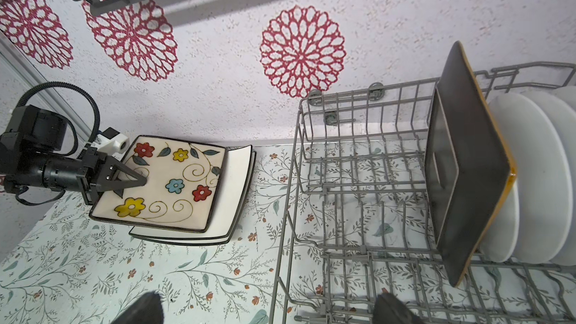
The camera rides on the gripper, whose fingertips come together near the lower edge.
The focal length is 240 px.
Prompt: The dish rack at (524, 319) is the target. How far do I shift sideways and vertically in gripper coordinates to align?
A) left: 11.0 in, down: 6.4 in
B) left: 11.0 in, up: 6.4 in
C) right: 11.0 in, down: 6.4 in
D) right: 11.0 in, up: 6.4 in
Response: C)

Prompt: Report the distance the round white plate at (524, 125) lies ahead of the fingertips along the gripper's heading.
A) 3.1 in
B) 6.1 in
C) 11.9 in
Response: B)

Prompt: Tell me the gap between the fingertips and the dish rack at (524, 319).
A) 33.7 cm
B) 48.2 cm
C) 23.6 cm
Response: A)

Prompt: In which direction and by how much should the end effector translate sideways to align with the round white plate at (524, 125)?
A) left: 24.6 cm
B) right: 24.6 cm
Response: B)

